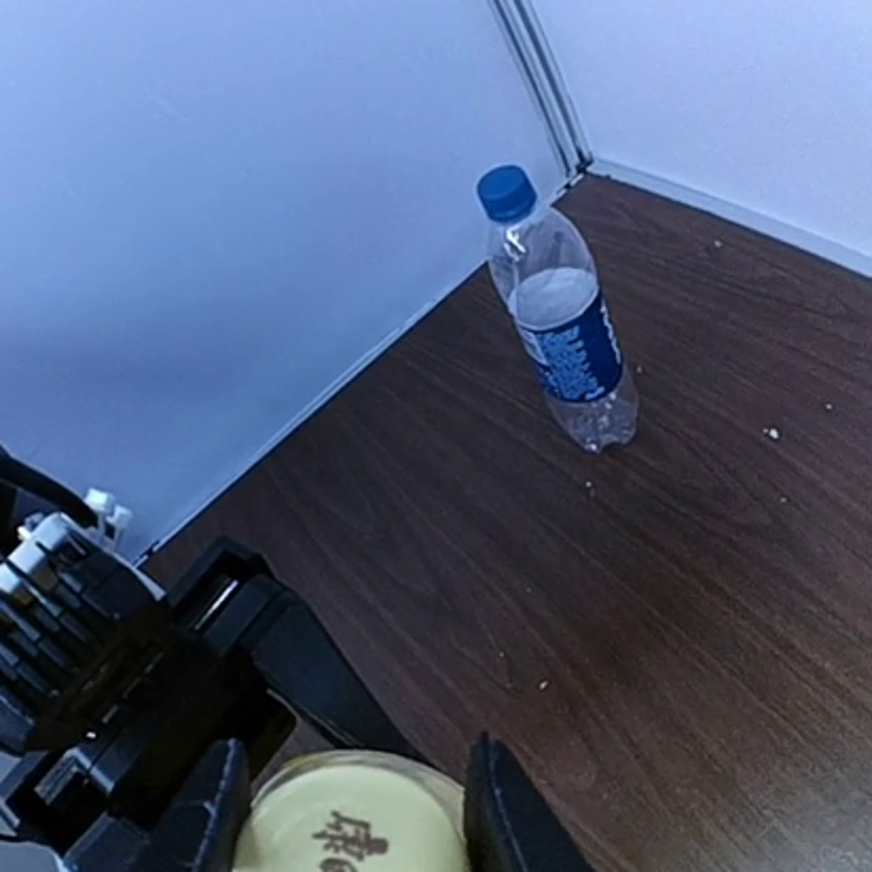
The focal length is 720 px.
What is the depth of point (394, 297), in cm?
76.2
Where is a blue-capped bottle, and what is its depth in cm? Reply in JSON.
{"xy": [542, 271], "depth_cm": 39.6}
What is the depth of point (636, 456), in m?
0.496
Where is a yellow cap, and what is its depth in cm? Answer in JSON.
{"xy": [350, 828], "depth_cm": 7.6}
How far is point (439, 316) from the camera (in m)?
0.702
